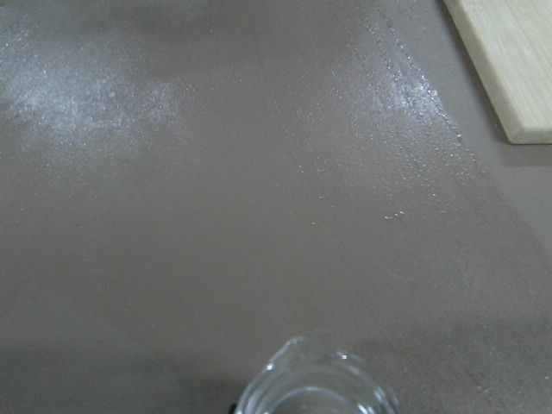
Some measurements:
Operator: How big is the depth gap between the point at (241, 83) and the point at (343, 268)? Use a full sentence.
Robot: The point at (241, 83) is farther from the camera than the point at (343, 268) by 3.4 in.
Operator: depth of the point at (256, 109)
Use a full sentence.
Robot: From where the picture was taken, the point at (256, 109) is about 12.0 in away.
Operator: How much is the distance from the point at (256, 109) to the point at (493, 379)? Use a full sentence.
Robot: The point at (256, 109) and the point at (493, 379) sit about 9.0 in from each other.
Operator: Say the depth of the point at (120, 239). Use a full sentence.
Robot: The point at (120, 239) has a depth from the camera of 9.6 in.
